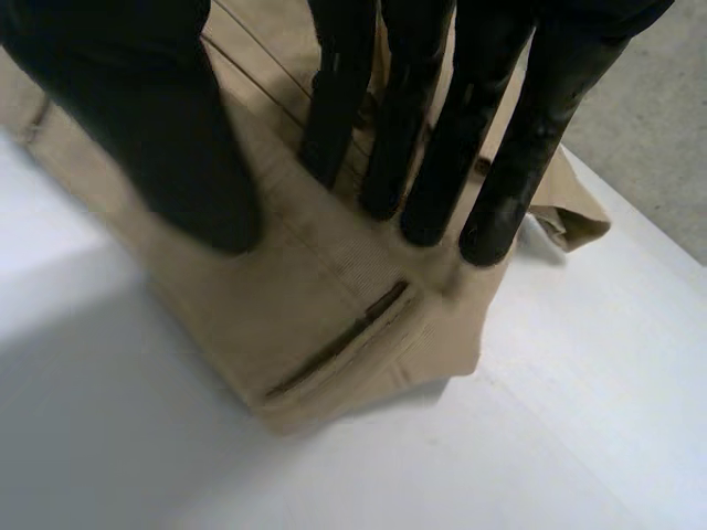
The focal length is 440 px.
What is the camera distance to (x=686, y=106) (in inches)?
21.40

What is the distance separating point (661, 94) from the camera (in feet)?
1.813

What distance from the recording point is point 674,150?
1.856 feet

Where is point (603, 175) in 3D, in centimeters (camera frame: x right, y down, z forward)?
(36.2, -12.3, 61.6)

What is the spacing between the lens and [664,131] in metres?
0.564

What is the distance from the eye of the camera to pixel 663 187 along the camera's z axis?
584 millimetres

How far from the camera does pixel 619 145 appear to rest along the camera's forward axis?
595 mm

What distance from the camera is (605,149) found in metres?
0.606

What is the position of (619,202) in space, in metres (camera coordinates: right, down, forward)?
(0.369, -0.081, 0.591)

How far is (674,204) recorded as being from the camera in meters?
0.585

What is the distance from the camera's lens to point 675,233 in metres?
0.594

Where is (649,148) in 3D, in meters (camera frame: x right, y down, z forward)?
(0.402, -0.152, 0.579)
